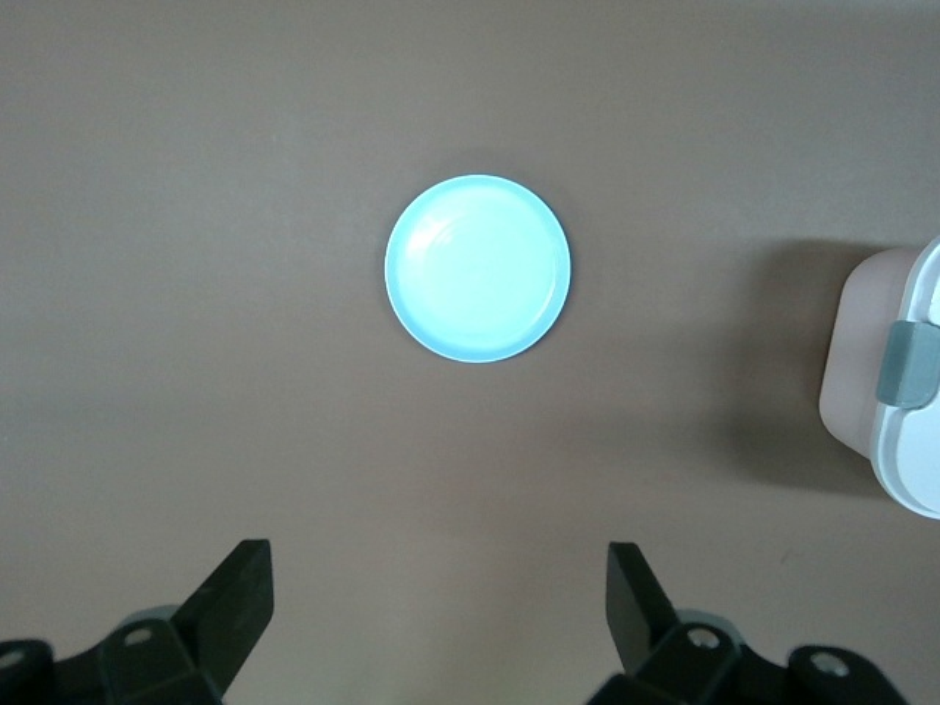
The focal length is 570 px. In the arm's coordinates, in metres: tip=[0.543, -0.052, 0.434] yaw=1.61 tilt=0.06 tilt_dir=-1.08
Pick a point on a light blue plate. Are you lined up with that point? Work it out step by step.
Light blue plate: at (478, 257)
Where the gripper would land: (488, 370)
Offset right in the image: about -0.008 m
Offset up in the image: about 0.116 m
Image right, in the arm's axes = (cos(yaw), sin(yaw)) = (cos(1.61), sin(1.61)) = (-0.039, 0.999)
Image up, in the arm's axes = (-sin(yaw), cos(yaw)) = (-0.999, -0.039)
Move = offset right * image right + offset up * image up = -0.008 * (-0.039, 0.999) + 0.116 * (-0.999, -0.039) = (-0.116, -0.013) m
Goal = tip + move = (0.543, -0.052) + (-0.116, -0.013) = (0.427, -0.065) m
Distance to move = sqrt((-0.116)^2 + (-0.013)^2) = 0.117 m
Lined up (within 0.02 m)? 0.117 >= 0.02, so no
